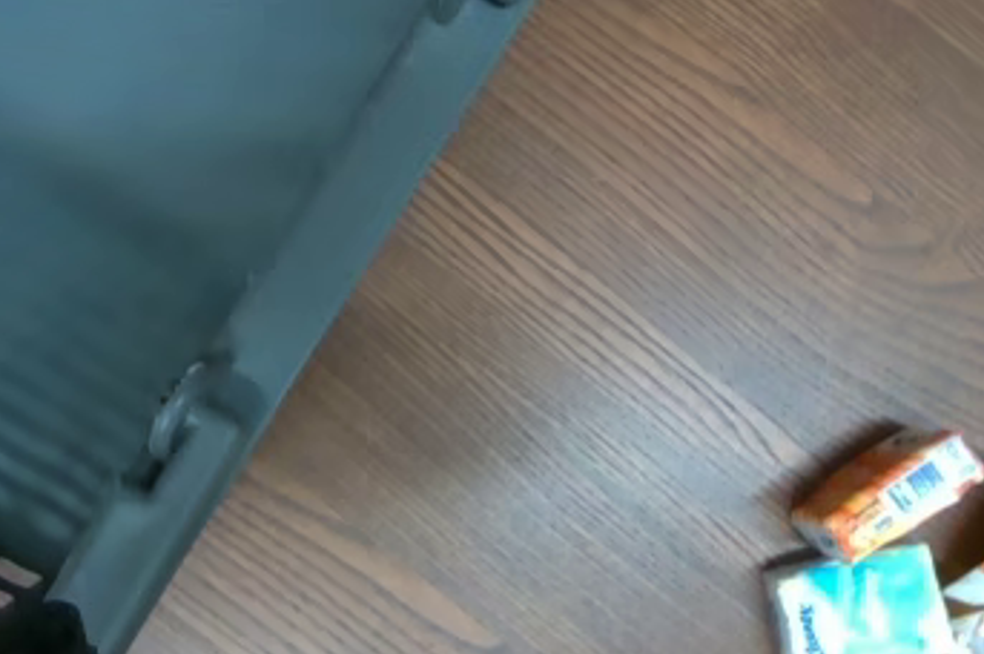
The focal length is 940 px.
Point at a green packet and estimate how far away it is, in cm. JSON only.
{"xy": [859, 612], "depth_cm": 42.5}
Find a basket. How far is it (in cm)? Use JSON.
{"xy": [70, 53], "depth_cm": 40.8}
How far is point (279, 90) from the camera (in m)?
0.417
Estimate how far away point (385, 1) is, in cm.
42.3
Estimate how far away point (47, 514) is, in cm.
39.7
